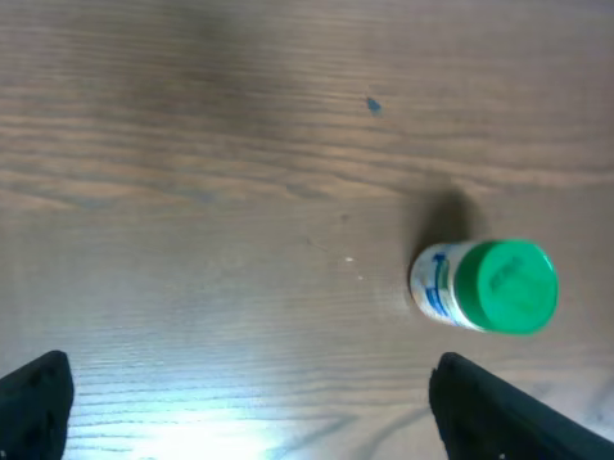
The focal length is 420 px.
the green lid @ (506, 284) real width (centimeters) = 6.9
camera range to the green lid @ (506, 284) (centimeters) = 28.0
